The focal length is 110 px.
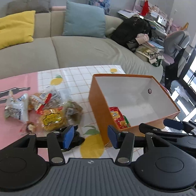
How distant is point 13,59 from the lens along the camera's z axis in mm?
546

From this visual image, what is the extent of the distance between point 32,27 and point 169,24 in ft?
6.865

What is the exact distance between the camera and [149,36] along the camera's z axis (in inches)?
42.11

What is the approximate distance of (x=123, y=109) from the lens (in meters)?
0.453

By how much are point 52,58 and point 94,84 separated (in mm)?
445

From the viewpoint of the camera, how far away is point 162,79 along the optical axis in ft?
4.421

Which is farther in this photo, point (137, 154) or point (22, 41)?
point (22, 41)

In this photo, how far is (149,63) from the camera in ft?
3.148

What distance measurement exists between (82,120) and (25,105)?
8.14 inches

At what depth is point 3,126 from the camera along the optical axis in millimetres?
276

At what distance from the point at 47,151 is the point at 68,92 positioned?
24.4 centimetres

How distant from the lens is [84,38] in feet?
3.139

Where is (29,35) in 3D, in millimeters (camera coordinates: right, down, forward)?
(-575, -544, 723)

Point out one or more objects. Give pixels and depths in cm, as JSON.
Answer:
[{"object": "worktop", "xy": [75, 78], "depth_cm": 53.1}]

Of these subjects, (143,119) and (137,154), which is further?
(143,119)

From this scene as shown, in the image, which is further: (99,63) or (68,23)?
(68,23)

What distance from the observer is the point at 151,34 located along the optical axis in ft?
3.422

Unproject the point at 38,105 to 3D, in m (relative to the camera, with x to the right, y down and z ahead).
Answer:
(-0.195, 0.023, 0.331)
